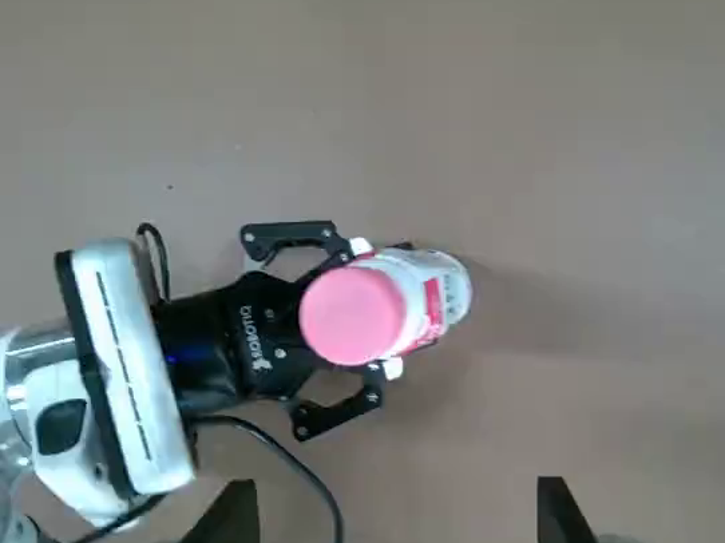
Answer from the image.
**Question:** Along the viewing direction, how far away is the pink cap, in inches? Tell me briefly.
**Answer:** Estimated at 8.1 inches.

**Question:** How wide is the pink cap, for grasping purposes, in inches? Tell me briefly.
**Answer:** 1.7 inches or so.

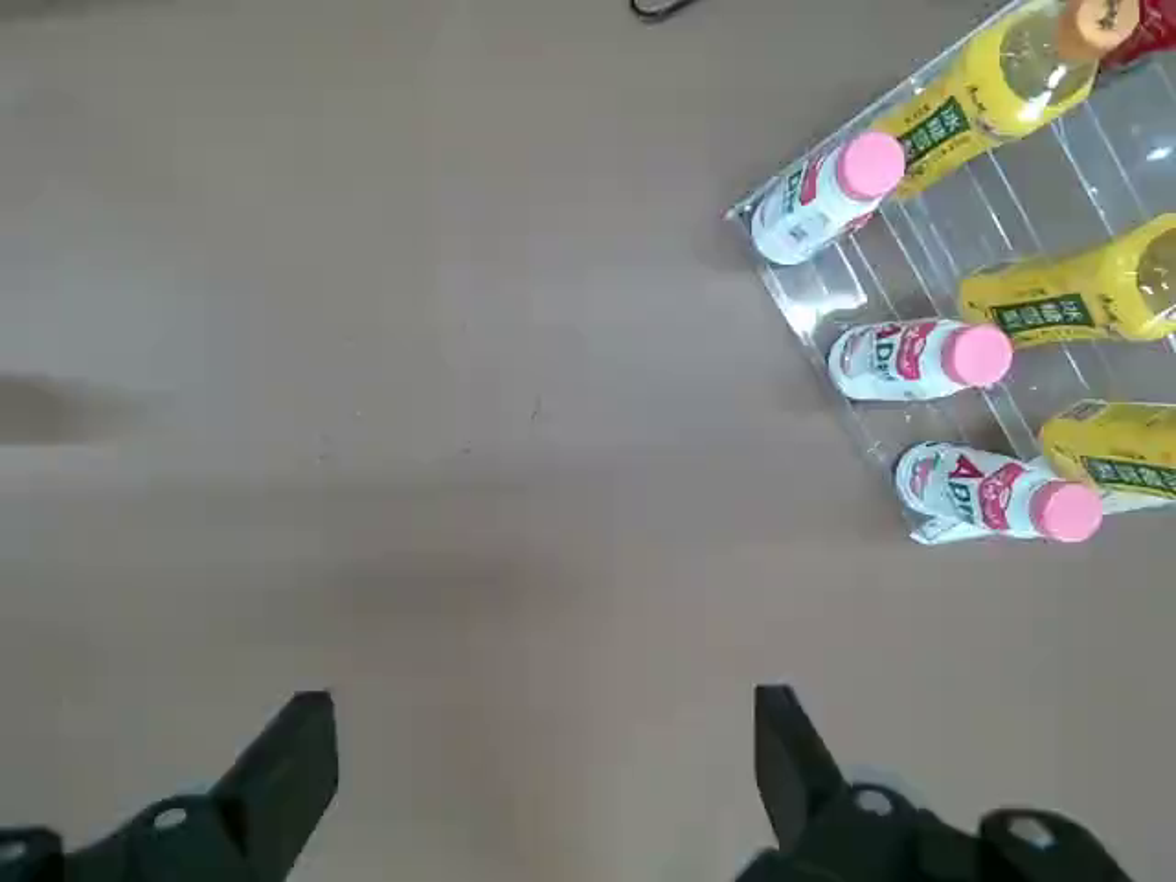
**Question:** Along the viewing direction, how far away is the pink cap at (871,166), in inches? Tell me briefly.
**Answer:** Estimated at 17.5 inches.

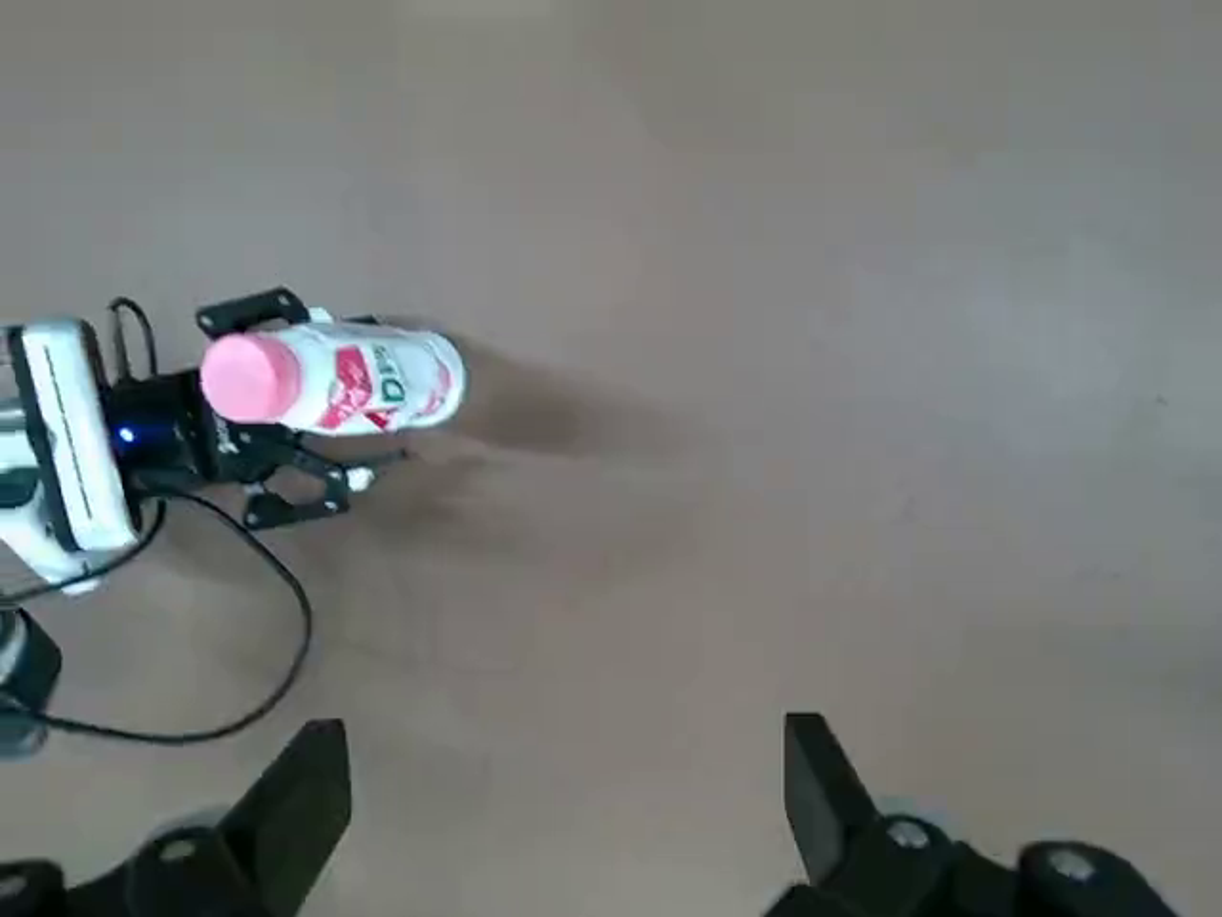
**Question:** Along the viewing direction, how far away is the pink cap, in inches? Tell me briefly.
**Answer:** Estimated at 12.9 inches.

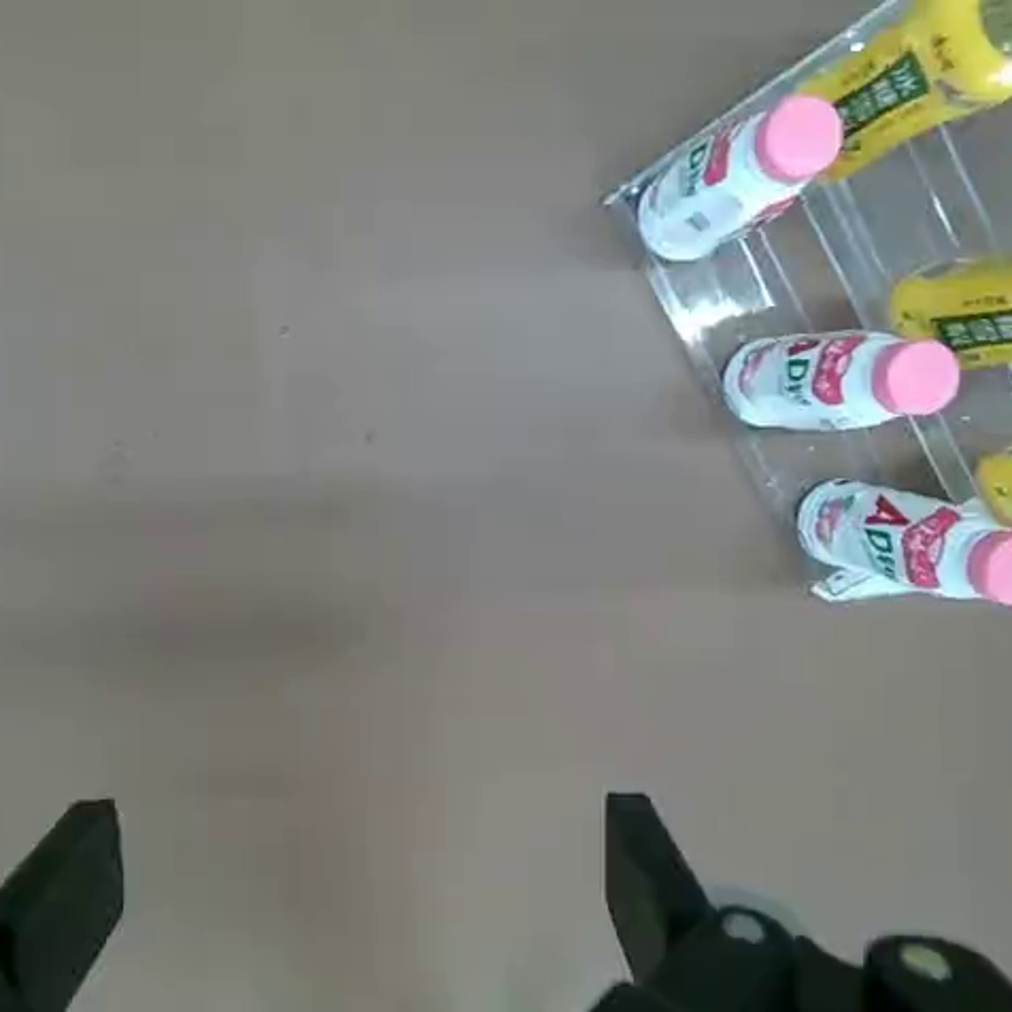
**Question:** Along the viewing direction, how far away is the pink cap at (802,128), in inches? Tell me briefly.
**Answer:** Estimated at 16.3 inches.

